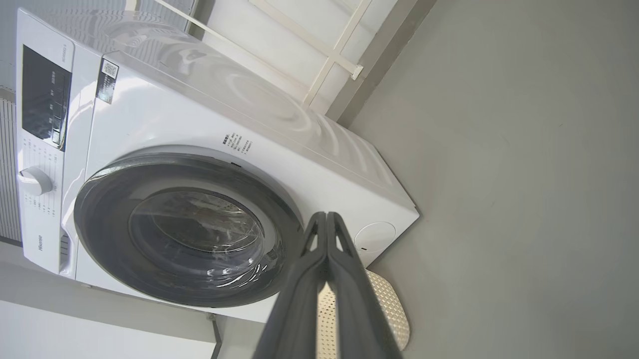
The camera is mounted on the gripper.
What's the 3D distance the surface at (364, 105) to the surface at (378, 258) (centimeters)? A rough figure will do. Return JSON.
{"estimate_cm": 72}

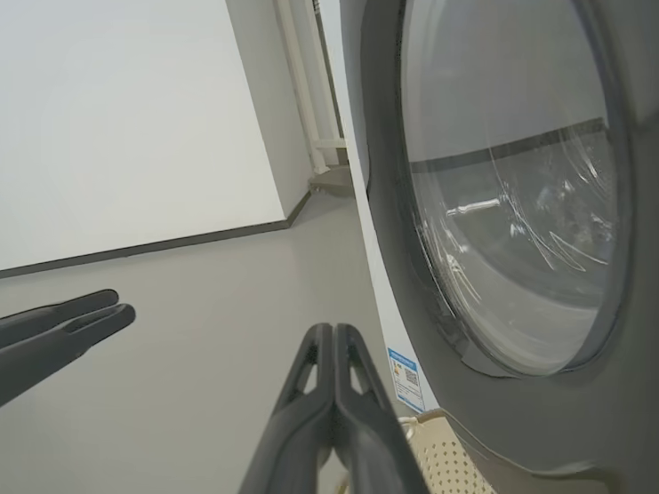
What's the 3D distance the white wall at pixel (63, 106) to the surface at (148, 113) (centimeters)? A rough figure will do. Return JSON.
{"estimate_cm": 31}

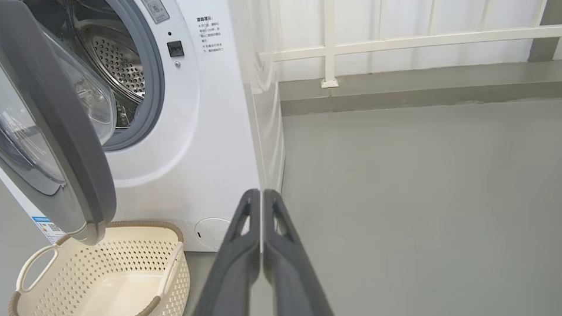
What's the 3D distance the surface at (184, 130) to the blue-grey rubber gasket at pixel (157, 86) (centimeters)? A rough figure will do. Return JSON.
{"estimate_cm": 8}

